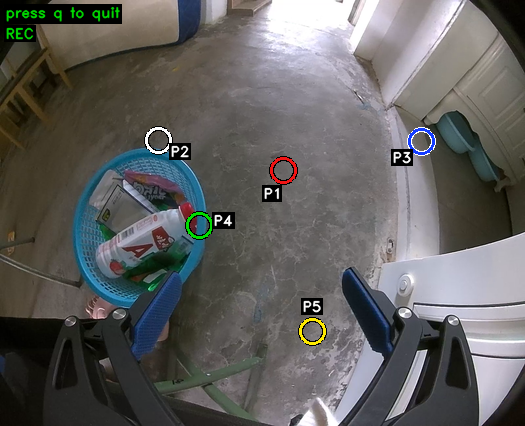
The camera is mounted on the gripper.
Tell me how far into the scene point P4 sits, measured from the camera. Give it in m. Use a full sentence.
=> The photo places point P4 at a depth of 0.266 meters.
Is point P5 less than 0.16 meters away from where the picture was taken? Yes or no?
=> No.
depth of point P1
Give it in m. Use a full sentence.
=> Seen from the camera, point P1 lies at a depth of 0.502 meters.
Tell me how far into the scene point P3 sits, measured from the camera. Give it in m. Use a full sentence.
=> Measured from the camera, point P3 is 0.528 meters away.
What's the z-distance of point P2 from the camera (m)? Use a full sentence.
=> In camera coordinates, point P2 has a depth of 0.500 meters.
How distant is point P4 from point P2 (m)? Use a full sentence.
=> As the crow flies, point P2 to point P4 is 0.390 meters.
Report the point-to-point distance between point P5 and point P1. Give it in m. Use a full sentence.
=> The 3D distance between point P5 and point P1 comes to 0.405 meters.
